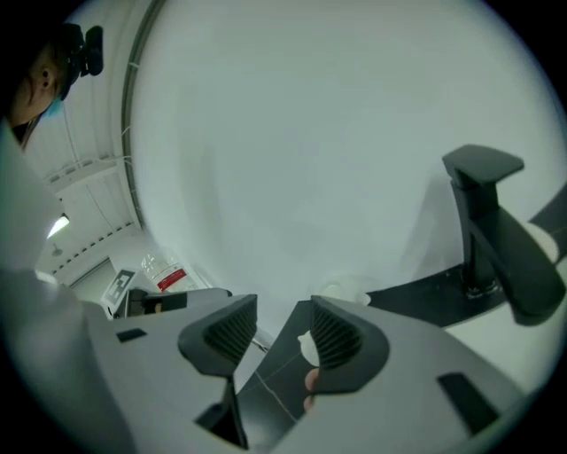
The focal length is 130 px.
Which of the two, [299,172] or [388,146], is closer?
[388,146]

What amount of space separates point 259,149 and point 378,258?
0.902 ft

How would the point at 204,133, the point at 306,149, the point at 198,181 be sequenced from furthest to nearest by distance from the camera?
the point at 198,181 > the point at 204,133 > the point at 306,149

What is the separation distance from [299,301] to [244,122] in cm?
44.0

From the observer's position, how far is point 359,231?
19.2 centimetres

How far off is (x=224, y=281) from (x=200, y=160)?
20.63 inches

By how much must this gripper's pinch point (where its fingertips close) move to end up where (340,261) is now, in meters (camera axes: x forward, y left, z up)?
(0.124, -0.111, -0.011)

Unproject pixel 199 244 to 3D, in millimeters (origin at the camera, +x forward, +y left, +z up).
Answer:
(545, 381, -82)

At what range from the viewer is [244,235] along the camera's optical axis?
34.0 centimetres

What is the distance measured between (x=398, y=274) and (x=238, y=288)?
1.827 feet

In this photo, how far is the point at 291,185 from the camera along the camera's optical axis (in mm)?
216

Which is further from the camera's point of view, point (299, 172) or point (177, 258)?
point (177, 258)

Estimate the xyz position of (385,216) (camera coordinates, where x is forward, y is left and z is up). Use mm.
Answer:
(162, -144, 13)

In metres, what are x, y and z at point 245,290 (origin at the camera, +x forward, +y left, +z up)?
(0.500, 0.154, -0.260)

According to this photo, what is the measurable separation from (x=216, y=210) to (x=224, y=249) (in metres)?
0.147

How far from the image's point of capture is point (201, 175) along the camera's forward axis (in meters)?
0.326

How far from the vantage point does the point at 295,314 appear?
312mm

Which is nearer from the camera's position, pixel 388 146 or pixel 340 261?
pixel 388 146

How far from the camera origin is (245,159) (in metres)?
0.236

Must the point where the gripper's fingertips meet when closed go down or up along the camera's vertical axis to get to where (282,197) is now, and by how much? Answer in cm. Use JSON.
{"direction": "up", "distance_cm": 10.4}

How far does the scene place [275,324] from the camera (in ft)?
1.767

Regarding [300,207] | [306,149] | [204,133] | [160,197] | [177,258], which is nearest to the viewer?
[306,149]

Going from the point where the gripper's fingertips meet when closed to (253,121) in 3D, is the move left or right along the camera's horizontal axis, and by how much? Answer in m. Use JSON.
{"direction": "left", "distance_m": 0.045}

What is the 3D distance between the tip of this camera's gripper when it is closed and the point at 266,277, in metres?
0.294

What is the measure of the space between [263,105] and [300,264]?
0.309 meters

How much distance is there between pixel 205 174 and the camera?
0.317 metres

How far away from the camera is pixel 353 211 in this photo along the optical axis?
7.26 inches
